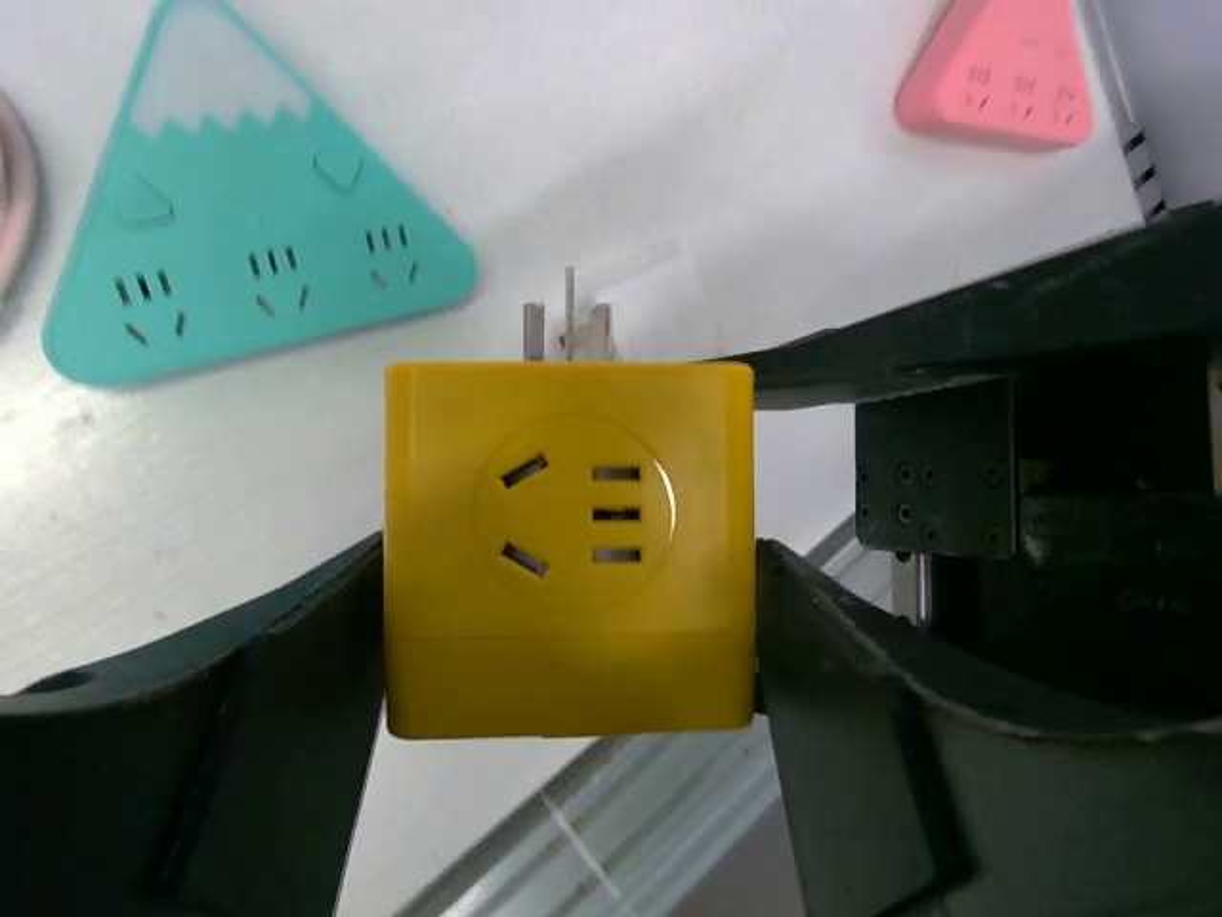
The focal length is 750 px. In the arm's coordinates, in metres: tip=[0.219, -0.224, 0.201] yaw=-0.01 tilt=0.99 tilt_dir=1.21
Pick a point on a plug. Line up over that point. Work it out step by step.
Plug: pixel (569, 501)
Going straight down, the gripper lands at: (578, 552)
Gap right in the image ~ -0.016 m
Gap up in the image ~ 0.011 m
Image right, in the arm's axes = (cos(yaw), sin(yaw)) = (cos(-0.01), sin(-0.01)) = (1.000, -0.010)
Image up, in the arm's axes = (-sin(yaw), cos(yaw)) = (0.010, 1.000)
Move = gap right * image right + gap up * image up = -0.016 * (1.000, -0.010) + 0.011 * (0.010, 1.000) = (-0.016, 0.011) m
Target = tip + move = (0.219, -0.224) + (-0.016, 0.011) = (0.203, -0.213) m
Distance to move = sqrt((-0.016)**2 + 0.011**2) = 0.019 m
Lined up to begin with (within 0.02 m)? 0.019 < 0.02, so yes
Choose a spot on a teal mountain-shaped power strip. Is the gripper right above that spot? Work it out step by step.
Teal mountain-shaped power strip: pixel (249, 230)
Going straight down, the gripper lands at: (578, 552)
Gap right in the image ~ -0.058 m
Gap up in the image ~ 0.100 m
Image right, in the arm's axes = (cos(yaw), sin(yaw)) = (cos(-0.01), sin(-0.01)) = (1.000, -0.010)
Image up, in the arm's axes = (-sin(yaw), cos(yaw)) = (0.010, 1.000)
Move = gap right * image right + gap up * image up = -0.058 * (1.000, -0.010) + 0.100 * (0.010, 1.000) = (-0.057, 0.101) m
Target = tip + move = (0.219, -0.224) + (-0.057, 0.101) = (0.162, -0.123) m
Distance to move = sqrt((-0.057)**2 + 0.101**2) = 0.116 m
Lined up (within 0.02 m)? 0.116 >= 0.02, so no
